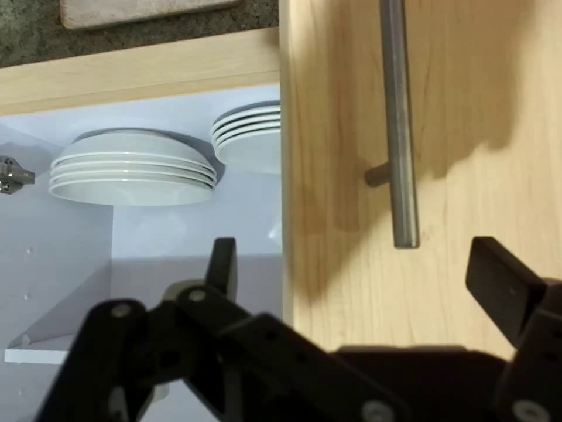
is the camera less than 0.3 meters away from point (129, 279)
no
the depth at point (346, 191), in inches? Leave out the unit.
8.7
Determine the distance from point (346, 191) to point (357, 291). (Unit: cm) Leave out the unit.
5.0
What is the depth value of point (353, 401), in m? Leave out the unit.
0.071
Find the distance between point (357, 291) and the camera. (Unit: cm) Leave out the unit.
21.3
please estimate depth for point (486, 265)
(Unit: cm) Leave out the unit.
14.9
